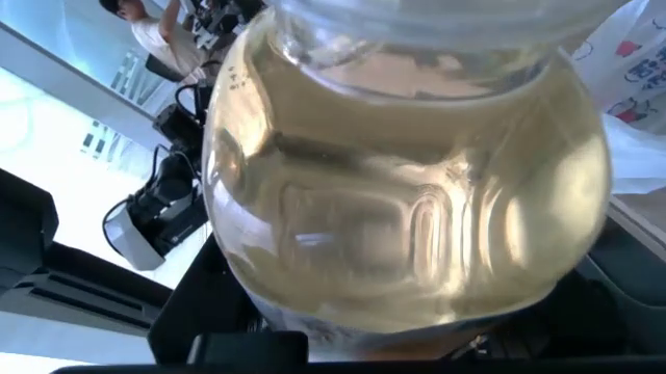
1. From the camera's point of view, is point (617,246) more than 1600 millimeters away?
No
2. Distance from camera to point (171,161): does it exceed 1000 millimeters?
No
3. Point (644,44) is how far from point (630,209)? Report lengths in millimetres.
247 millimeters
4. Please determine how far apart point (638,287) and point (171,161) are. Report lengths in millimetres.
1189 millimeters
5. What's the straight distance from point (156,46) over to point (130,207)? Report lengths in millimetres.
3544 millimeters
